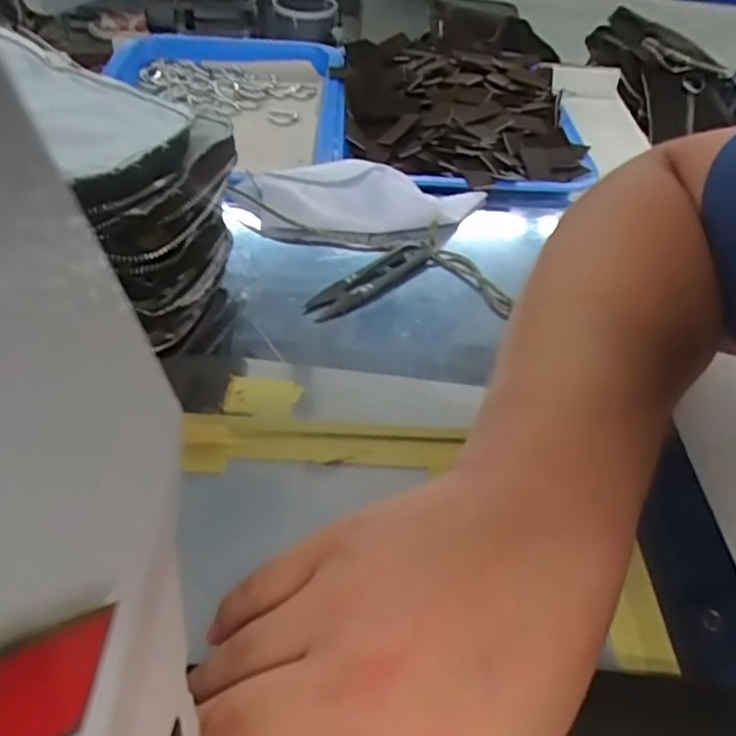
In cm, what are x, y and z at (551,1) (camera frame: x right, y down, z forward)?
(49.3, -98.7, 163.1)

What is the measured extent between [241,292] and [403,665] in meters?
0.27

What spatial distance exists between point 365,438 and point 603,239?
0.509 ft

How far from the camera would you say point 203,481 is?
294 mm

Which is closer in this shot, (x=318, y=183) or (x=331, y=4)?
(x=318, y=183)

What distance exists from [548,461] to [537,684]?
69 millimetres

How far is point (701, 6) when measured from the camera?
5.416ft

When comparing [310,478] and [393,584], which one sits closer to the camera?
[393,584]

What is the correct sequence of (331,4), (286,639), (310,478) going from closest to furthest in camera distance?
(286,639) < (310,478) < (331,4)

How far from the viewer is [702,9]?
1662 millimetres

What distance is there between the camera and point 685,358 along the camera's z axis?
269 millimetres

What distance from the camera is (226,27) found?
96.14 inches

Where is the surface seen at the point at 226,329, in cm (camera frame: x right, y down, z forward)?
(-8.8, -2.4, 37.9)

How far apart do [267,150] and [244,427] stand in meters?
0.32

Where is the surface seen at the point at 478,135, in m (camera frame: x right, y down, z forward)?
(0.092, -0.195, 0.508)

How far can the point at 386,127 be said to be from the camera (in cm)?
57.5

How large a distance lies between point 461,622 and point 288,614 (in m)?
0.06

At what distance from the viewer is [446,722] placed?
0.17 meters

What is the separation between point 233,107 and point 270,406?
388mm

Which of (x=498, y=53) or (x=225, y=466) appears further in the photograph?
(x=498, y=53)

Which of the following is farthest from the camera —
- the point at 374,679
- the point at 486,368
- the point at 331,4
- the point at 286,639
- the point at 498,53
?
the point at 331,4

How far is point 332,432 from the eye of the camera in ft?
1.03

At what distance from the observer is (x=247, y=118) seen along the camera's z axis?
22.57 inches
